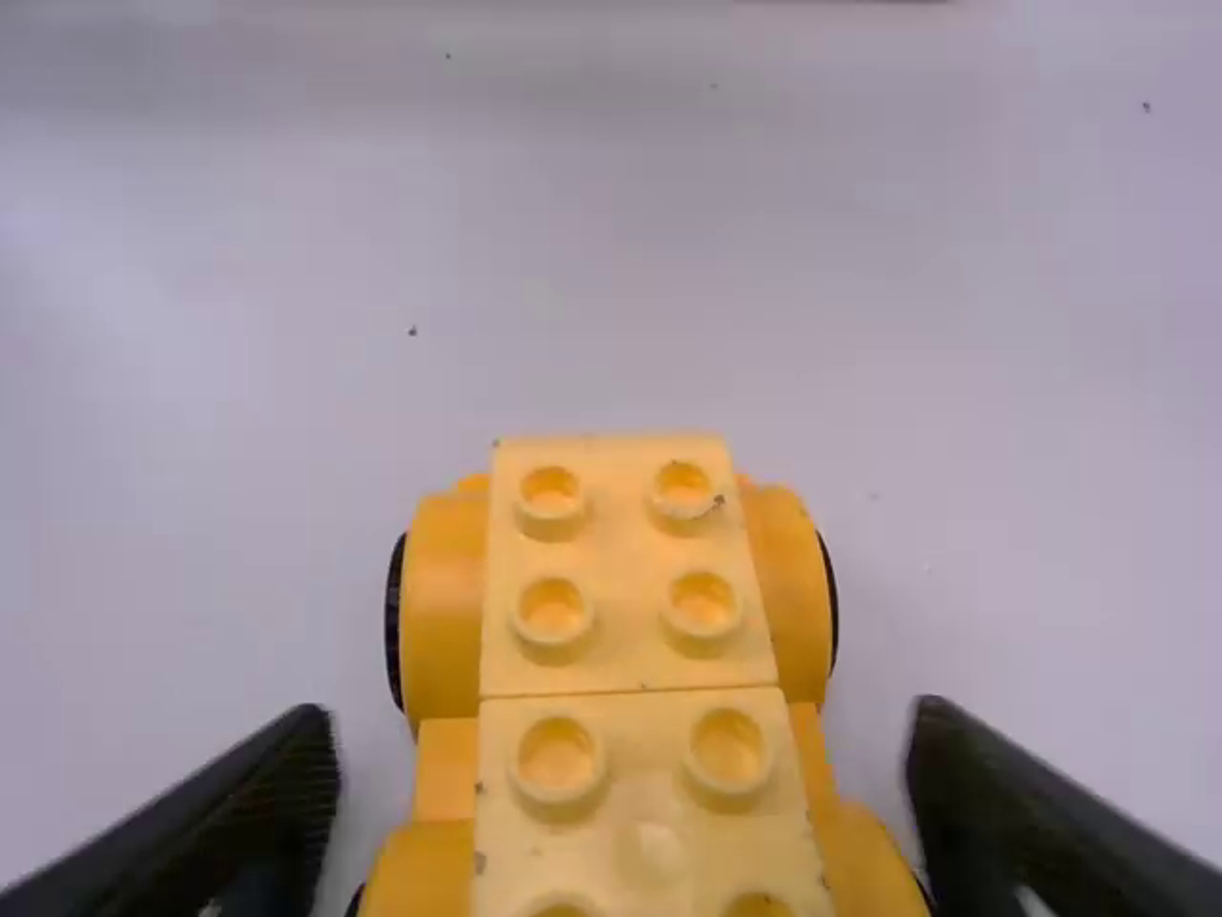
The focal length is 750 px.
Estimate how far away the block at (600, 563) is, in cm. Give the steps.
Real size ≈ 3.0 cm
Edge pixels: (488, 568), (751, 557)
Size in the image = √((751 - 488)² + (568 - 557)²) = 263 px
Depth = focal length × real size / size in the image = 750 × 3.0 / 263 = 8.6 cm
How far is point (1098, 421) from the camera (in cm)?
16.4
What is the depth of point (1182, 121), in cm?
27.1
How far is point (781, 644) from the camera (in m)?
0.09
